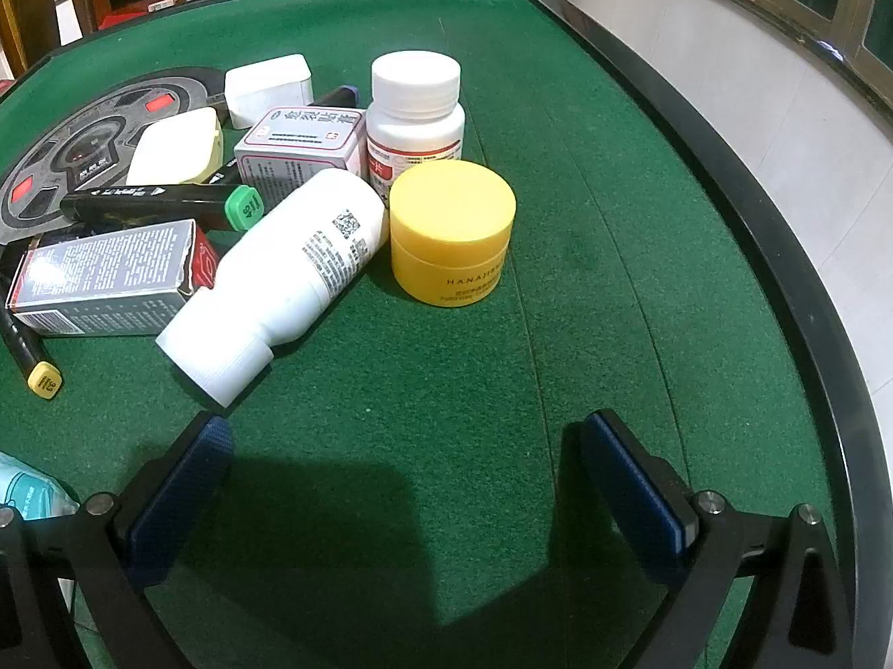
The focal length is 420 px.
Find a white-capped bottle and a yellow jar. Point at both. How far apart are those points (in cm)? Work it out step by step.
White-capped bottle: at (304, 252), depth ~ 11.4 cm
Yellow jar: at (452, 210), depth ~ 12.1 cm
Offset across the image ~ 4.5 cm
Depth offset = 12.1 - 11.4 = 0.7 cm
Straight-line distance = sqrt(offset across the image**2 + depth offset**2) = sqrt(4.5**2 + 0.7**2) = 4.6 cm
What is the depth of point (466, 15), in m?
0.352
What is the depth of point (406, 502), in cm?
10.4
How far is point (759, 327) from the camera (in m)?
0.133
